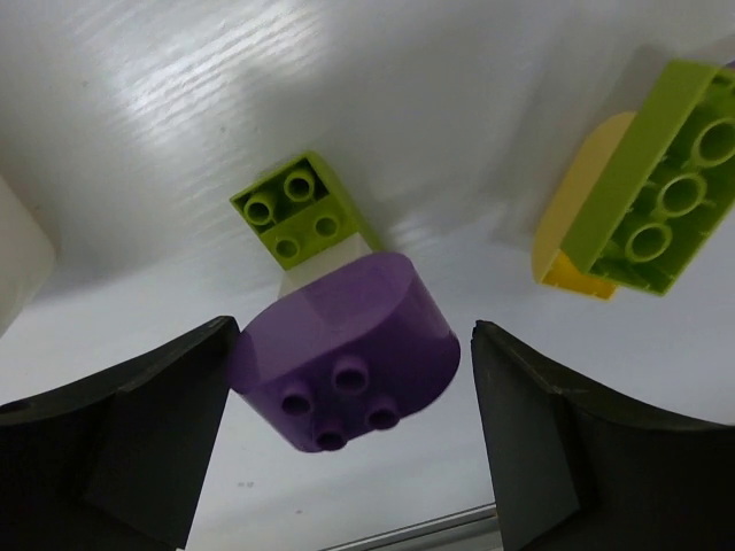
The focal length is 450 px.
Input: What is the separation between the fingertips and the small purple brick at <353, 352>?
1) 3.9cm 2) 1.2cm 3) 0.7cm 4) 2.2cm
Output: 1
